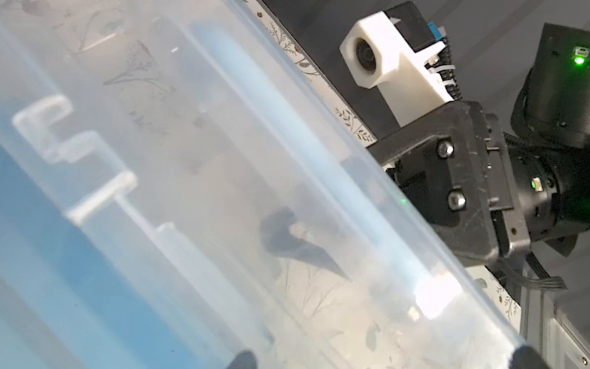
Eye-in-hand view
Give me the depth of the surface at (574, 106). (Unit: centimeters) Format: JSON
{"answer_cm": 20.5}
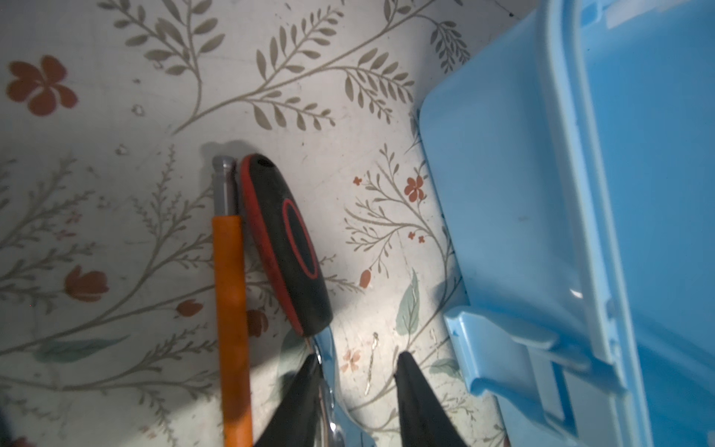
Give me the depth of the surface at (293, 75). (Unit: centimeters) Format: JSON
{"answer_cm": 10.8}
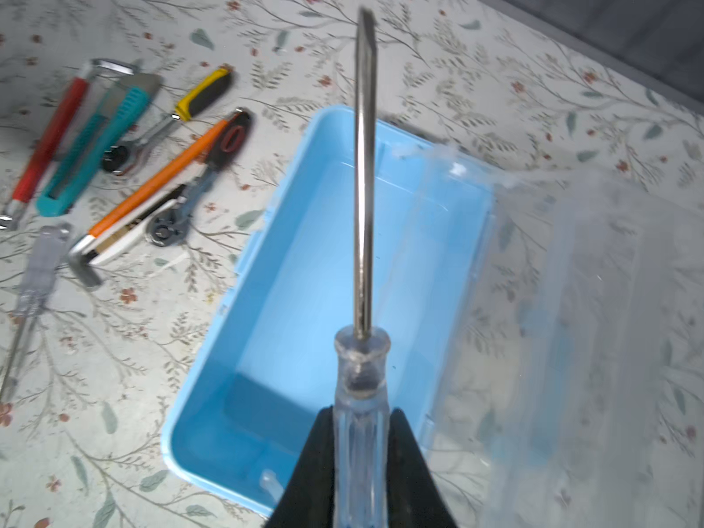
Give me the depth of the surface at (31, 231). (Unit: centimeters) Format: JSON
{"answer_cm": 28.3}
